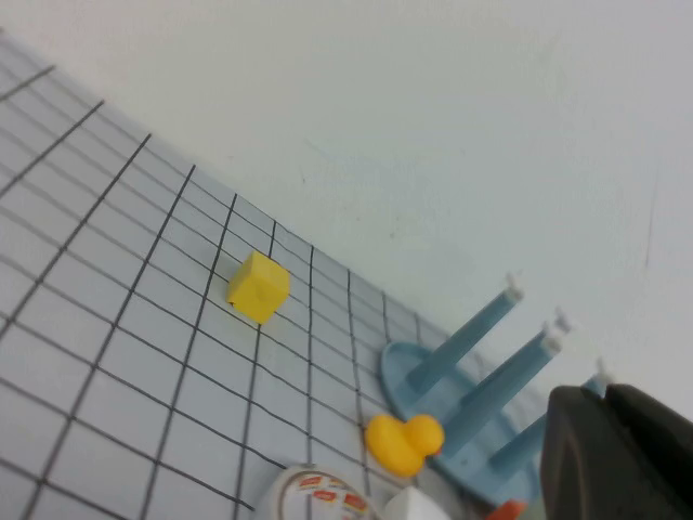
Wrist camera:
Q: Can you tell me which is farther away, pixel (470, 226) or pixel (78, 125)?
A: pixel (470, 226)
Q: distance from pixel (565, 252) to pixel (577, 316), in centimetres? Number only.
A: 9.8
Q: What's the camera-distance offset of pixel (565, 252) beyond pixel (184, 280), in centimetres? Number only.
A: 27.1
Q: Find the depth of pixel (341, 401). I need it in centimetres. Number only.
A: 52.3
Q: From pixel (184, 280), how far is pixel (78, 125), in centimetres? Number only.
A: 17.9
